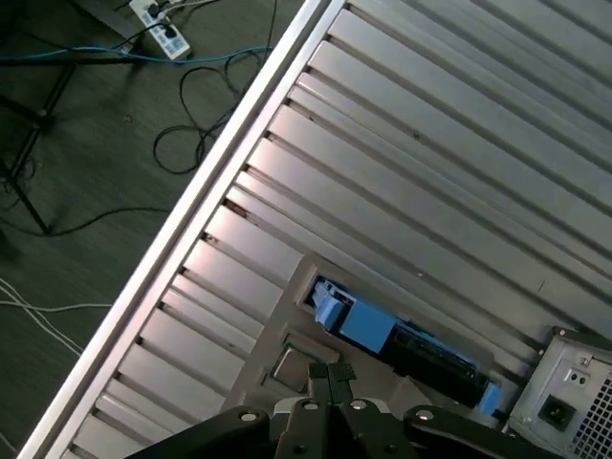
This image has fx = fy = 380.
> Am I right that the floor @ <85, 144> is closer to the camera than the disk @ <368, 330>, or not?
no
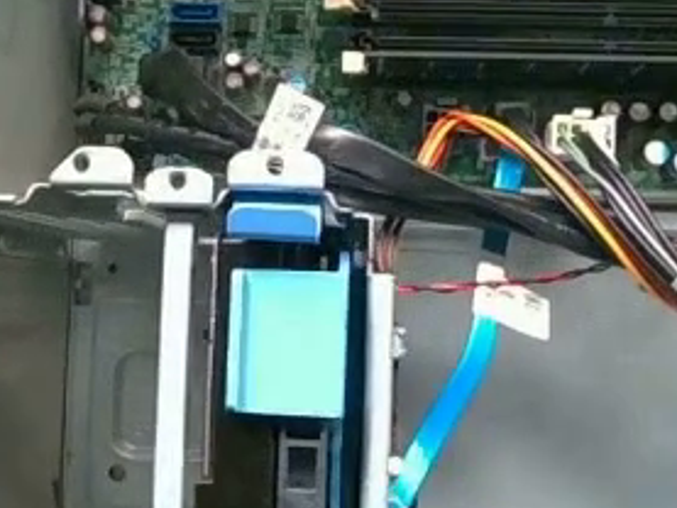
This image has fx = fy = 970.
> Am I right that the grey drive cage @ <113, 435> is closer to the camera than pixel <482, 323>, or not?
no
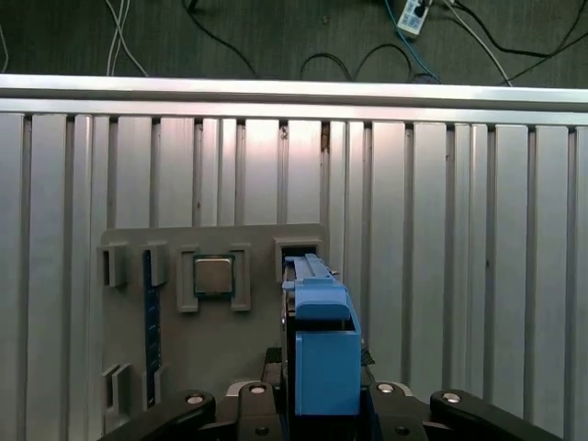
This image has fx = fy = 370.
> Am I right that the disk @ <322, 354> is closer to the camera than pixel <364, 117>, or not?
yes
